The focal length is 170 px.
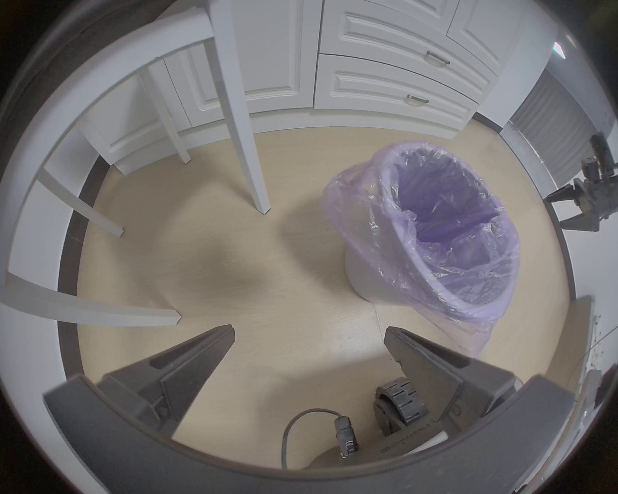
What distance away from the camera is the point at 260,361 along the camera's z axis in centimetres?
28.2

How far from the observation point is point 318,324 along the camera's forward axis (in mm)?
316

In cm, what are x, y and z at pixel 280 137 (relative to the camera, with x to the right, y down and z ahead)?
(-9.9, -38.2, 50.8)

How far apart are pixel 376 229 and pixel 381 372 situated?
329 mm

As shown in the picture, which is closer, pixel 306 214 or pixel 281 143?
pixel 306 214

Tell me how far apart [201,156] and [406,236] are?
636 mm

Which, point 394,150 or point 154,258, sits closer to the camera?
point 394,150

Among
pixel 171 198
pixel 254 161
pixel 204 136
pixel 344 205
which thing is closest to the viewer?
pixel 344 205

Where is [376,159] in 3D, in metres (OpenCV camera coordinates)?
(0.074, -0.098, 0.164)

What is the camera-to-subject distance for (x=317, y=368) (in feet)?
0.932

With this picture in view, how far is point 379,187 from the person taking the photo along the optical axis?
0.140 meters

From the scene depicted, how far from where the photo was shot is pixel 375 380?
0.278m

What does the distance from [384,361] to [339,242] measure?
285mm

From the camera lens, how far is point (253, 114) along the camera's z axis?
43.7 centimetres

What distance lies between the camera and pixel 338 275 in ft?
1.169

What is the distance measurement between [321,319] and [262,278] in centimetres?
14.9

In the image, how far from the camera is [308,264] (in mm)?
361

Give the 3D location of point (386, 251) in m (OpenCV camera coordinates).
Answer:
(0.069, 0.004, 0.141)

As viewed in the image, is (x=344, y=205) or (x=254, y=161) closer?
(x=344, y=205)

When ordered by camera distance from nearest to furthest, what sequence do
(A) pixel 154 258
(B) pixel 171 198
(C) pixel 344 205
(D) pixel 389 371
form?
(C) pixel 344 205 < (D) pixel 389 371 < (A) pixel 154 258 < (B) pixel 171 198

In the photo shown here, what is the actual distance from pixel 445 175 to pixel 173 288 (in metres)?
0.572

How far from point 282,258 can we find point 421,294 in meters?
0.282

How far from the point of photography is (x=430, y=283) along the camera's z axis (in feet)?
0.391
